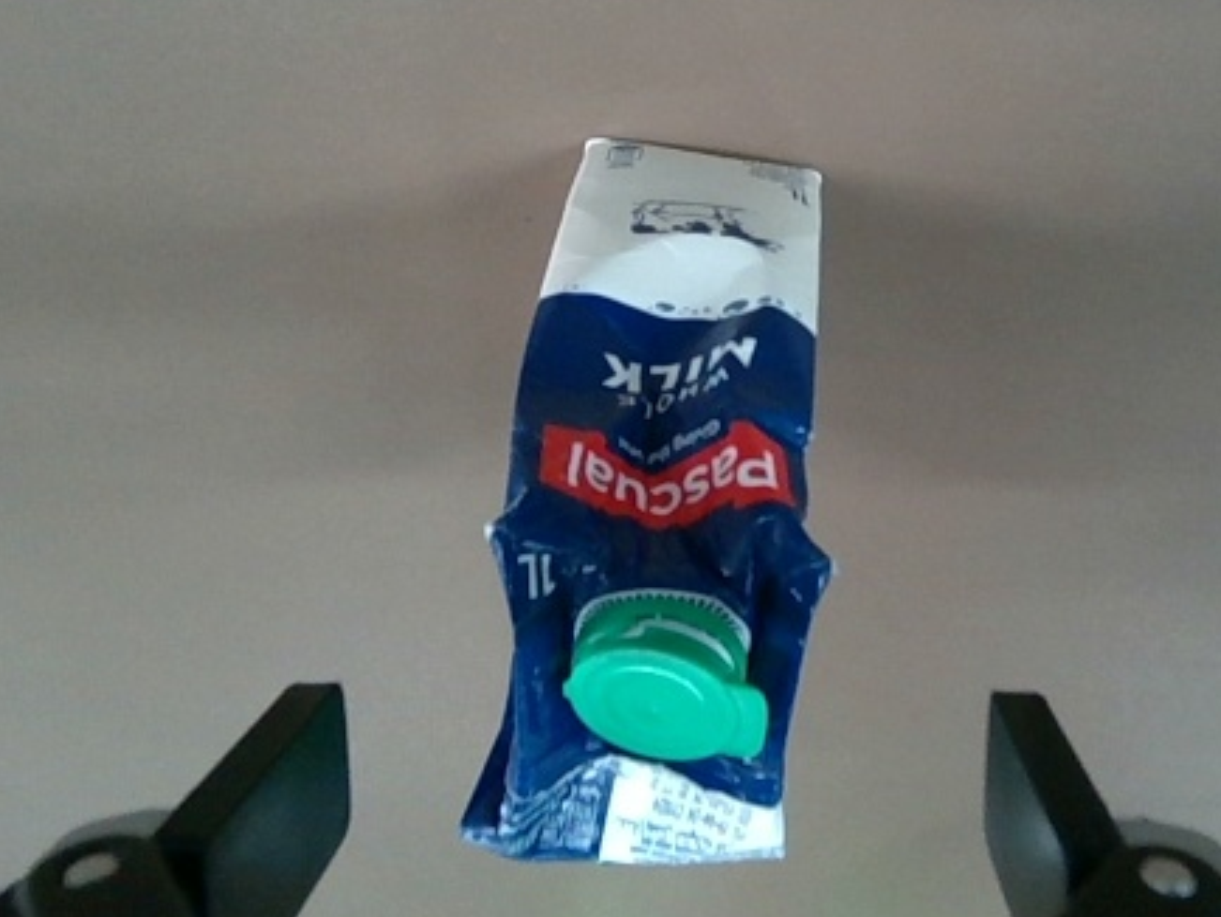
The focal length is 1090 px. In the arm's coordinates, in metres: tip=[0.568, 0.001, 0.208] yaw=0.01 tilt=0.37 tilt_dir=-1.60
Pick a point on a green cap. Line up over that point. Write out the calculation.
Green cap: at (659, 676)
Spot straight below the gripper: (684, 632)
Offset right in the picture ≈ -0.004 m
Offset up in the picture ≈ -0.006 m
Picture right, in the arm's axes = (cos(yaw), sin(yaw)) = (cos(0.01), sin(0.01)) = (1.000, 0.010)
Picture up, in the arm's axes = (-sin(yaw), cos(yaw)) = (-0.010, 1.000)
Move = offset right × picture right + offset up × picture up = -0.004 × (1.000, 0.010) + (-0.006) × (-0.010, 1.000) = (-0.004, -0.006) m
Goal = tip + move = (0.568, 0.001) + (-0.004, -0.006) = (0.564, -0.005) m
Distance to move = √((-0.004)² + (-0.006)²) = 0.007 m
Lined up before the move (within 0.02 m)? 0.007 < 0.02, so yes
